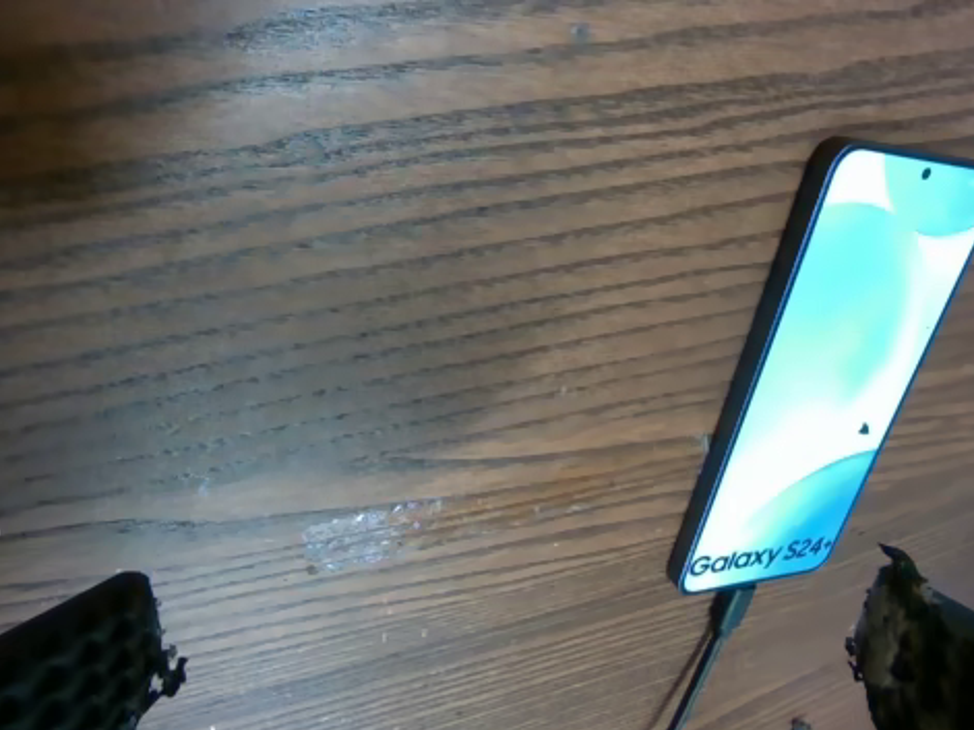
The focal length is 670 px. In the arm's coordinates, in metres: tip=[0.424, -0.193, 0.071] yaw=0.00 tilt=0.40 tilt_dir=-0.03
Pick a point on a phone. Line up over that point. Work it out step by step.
Phone: pixel (894, 205)
Spot straight below the gripper: (357, 381)
Gap right in the image ≈ 0.154 m
Gap up in the image ≈ 0.032 m
Image right, in the arm's axes = (cos(yaw), sin(yaw)) = (cos(0.00), sin(0.00)) = (1.000, 0.000)
Image up, in the arm's axes = (-sin(yaw), cos(yaw)) = (0.000, 1.000)
Move = gap right × image right + gap up × image up = 0.154 × (1.000, 0.000) + 0.032 × (0.000, 1.000) = (0.154, 0.032) m
Target = tip + move = (0.424, -0.193) + (0.154, 0.032) = (0.578, -0.161) m
Length of the move = √(0.154² + 0.032²) = 0.157 m
Lined up already (within 0.02 m)? 0.157 ≥ 0.02, so no
